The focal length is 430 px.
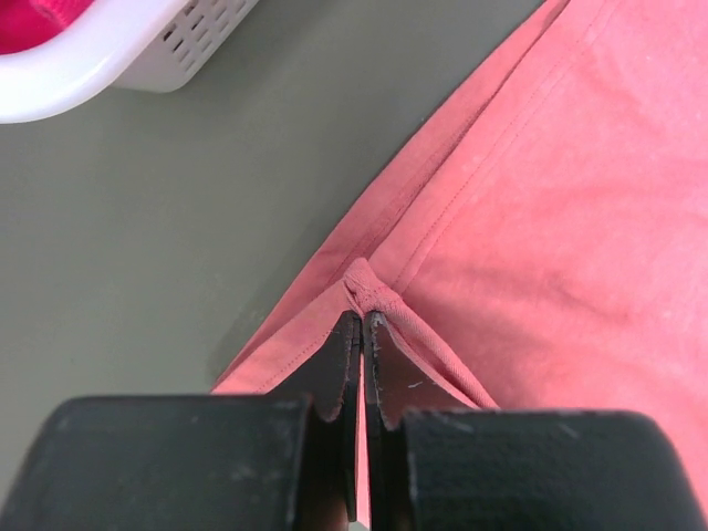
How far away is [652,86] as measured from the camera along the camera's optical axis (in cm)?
20.6

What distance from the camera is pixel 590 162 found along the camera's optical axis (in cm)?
20.5

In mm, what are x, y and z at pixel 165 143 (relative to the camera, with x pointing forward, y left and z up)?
(197, 89, 56)

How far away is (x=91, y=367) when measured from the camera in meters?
0.199

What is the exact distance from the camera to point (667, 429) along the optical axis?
0.696 feet

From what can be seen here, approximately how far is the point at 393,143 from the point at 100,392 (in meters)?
0.180

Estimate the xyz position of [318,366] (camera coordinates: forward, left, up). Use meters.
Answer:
(0.095, 0.009, -0.022)

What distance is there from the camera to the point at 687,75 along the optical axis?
0.679ft

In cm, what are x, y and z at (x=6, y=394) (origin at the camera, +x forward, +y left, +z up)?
(19.8, 16.4, -5.9)

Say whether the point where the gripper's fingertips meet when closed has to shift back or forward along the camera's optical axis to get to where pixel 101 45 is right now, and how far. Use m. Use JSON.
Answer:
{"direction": "back", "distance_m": 0.056}

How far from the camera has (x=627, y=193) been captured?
8.13 inches

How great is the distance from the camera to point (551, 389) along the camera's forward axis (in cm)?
20.6

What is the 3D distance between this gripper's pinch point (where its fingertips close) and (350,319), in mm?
15

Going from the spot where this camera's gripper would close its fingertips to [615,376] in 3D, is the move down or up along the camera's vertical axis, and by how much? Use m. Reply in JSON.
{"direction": "down", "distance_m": 0.035}

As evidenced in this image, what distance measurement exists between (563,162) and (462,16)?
0.274 ft

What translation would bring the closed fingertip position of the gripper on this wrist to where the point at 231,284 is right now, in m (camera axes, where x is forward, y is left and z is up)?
(0.052, 0.061, 0.010)

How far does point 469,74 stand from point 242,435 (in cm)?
20.7

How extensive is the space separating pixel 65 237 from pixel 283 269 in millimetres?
101

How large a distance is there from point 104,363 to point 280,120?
140mm

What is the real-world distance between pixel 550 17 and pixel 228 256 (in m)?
0.189

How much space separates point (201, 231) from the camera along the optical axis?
199 mm

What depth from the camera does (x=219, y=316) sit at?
0.201m
